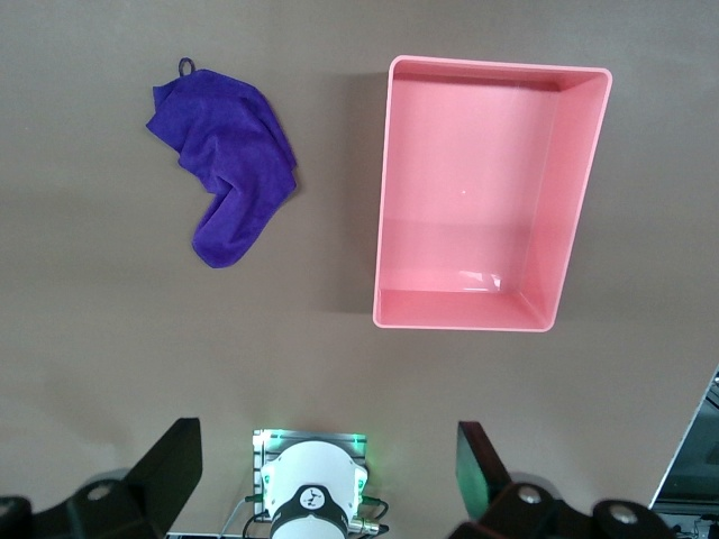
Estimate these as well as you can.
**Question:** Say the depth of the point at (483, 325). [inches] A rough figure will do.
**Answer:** 22 inches

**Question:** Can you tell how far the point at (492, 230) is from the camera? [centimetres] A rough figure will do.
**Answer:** 62 centimetres

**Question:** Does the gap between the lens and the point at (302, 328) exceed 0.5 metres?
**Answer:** yes

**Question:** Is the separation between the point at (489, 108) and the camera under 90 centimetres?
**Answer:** yes

